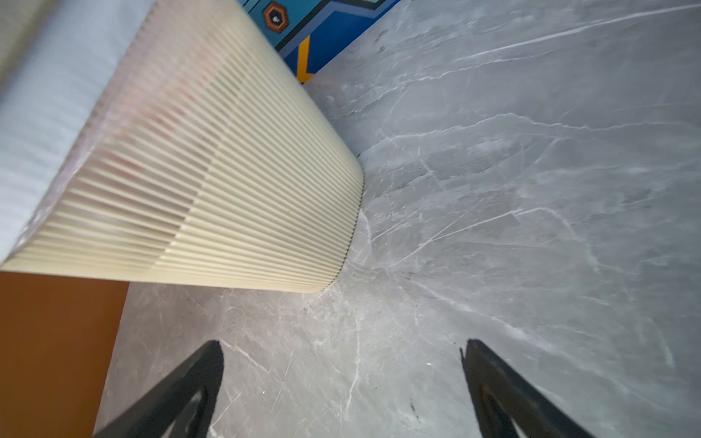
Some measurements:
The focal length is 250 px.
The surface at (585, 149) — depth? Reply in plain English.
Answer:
Estimated at 216 millimetres.
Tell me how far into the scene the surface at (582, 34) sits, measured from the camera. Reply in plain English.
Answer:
248 millimetres from the camera.
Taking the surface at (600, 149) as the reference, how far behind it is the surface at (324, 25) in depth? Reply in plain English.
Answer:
Something like 249 millimetres.
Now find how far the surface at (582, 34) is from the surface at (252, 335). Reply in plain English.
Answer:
The distance is about 519 millimetres.
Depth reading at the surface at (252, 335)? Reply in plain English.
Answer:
That's 363 millimetres.
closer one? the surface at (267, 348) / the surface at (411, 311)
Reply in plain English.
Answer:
Going with the surface at (411, 311).
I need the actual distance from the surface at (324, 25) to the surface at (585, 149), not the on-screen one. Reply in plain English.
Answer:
~444 millimetres
